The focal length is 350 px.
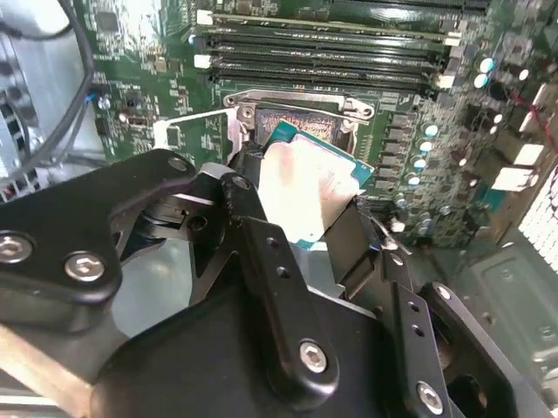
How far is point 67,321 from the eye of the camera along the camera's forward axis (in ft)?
0.185

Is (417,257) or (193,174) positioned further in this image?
(417,257)

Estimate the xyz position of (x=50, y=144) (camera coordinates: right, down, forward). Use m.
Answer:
(-0.131, -0.036, 0.197)

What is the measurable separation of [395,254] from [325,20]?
0.504ft

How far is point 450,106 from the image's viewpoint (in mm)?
234

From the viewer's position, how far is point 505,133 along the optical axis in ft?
0.777

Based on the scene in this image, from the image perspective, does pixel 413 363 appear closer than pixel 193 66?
Yes

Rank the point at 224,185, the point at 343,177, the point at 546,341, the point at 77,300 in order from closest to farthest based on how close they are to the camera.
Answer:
the point at 77,300 < the point at 224,185 < the point at 343,177 < the point at 546,341

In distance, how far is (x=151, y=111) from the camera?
0.240m

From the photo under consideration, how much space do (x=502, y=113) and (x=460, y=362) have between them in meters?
0.203

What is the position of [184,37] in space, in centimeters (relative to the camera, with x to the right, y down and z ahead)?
(-5.8, -10.5, 21.3)

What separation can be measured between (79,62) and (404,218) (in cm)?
26.0

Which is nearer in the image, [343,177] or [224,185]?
[224,185]

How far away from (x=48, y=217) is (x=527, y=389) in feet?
0.381

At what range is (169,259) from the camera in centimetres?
27.9

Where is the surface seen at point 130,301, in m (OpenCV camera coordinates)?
(-0.104, 0.067, 0.243)

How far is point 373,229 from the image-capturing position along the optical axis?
13.4 cm

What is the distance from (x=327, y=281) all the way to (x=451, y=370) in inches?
7.09

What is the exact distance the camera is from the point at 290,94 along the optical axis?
0.231 m

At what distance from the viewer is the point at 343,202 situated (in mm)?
149

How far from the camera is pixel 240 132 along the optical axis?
240mm

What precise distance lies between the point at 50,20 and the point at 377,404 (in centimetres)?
27.6

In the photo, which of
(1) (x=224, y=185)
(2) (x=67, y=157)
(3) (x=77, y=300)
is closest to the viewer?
(3) (x=77, y=300)
